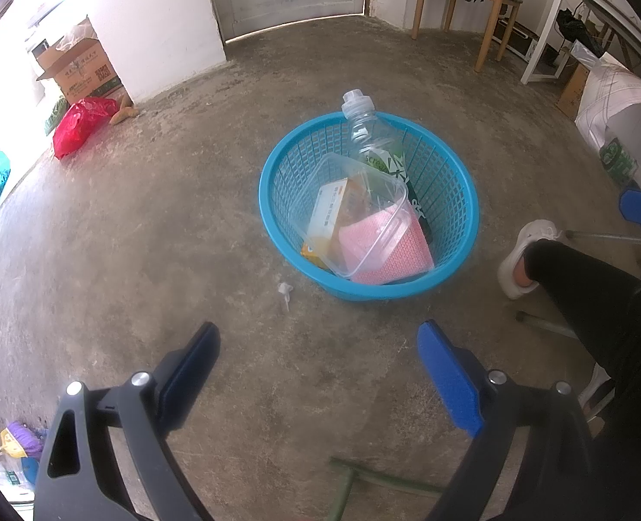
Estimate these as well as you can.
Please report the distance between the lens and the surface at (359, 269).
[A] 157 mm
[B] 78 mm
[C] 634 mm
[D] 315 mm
[D] 315 mm
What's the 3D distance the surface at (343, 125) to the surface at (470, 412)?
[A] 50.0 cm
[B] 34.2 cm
[B] 34.2 cm
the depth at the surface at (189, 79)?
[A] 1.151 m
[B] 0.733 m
[B] 0.733 m
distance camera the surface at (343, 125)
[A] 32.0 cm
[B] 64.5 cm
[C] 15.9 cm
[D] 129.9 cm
[A] 32.0 cm
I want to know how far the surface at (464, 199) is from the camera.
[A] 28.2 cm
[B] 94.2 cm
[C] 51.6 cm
[A] 28.2 cm
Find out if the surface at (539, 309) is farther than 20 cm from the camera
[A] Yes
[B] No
[A] Yes
